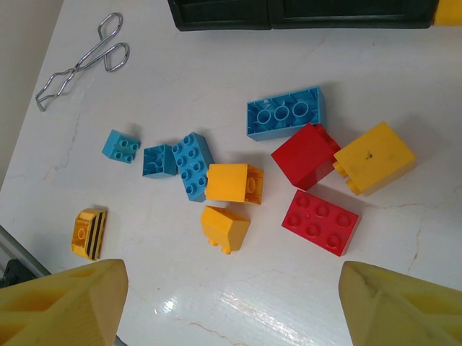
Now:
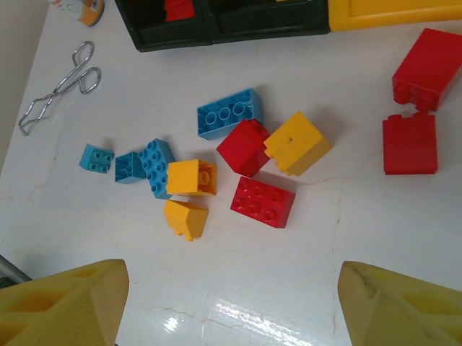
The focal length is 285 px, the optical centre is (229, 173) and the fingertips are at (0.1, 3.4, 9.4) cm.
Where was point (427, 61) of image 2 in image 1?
out of view
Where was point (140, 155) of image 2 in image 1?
[174, 149]
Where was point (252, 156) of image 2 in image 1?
[315, 168]
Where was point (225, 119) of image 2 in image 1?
[282, 120]
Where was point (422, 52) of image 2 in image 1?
out of view
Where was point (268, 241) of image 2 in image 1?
[323, 267]
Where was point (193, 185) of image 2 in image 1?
[240, 194]
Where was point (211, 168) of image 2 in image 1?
[257, 173]
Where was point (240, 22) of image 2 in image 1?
[312, 6]
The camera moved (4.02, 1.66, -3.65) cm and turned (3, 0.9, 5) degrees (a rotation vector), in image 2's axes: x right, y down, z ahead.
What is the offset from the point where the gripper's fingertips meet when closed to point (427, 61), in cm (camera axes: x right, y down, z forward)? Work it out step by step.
In image 1: out of view, so can't triangulate
Depth: about 18.3 cm
Right of the camera: about 12.9 cm
Down from the camera: about -7.3 cm
From the fingertips = (right, down, depth) - fingertips = (12.9, -7.3, 18.3) - (0.1, 3.4, 9.4) = (12.8, -10.7, 8.9) cm
Between the fingers? no
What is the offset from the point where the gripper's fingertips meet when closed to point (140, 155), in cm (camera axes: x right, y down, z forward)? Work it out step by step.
In image 1: (174, 149)
Lens distortion: small
Without the rotation = (174, 149) rotated by (-3, -0.9, -5) degrees = (168, 169)
Disparity in x = 168 - 140 = 28 px
Pixels from centre = 168 - 229 = -61 px
Depth = (focal length * move right - pixels from centre * move ahead) / disparity = (285 * 4.02 - (-61) * (-3.65)) / 28 = (1145.7 - 222.65) / 28 = 923.05 / 28 = 33.0 cm
Right of the camera = (x - centre x) * depth / focal length = (140 - 229) * 33.0 / 285 = -10.3 cm
Down from the camera = (y - centre y) * depth / focal length = (155 - 173) * 33.0 / 285 = -2.1 cm
From the fingertips = (right, down, depth) - fingertips = (-10.3, -2.1, 33.0) - (0.1, 3.4, 9.4) = (-10.4, -5.5, 23.6) cm
Between the fingers? no
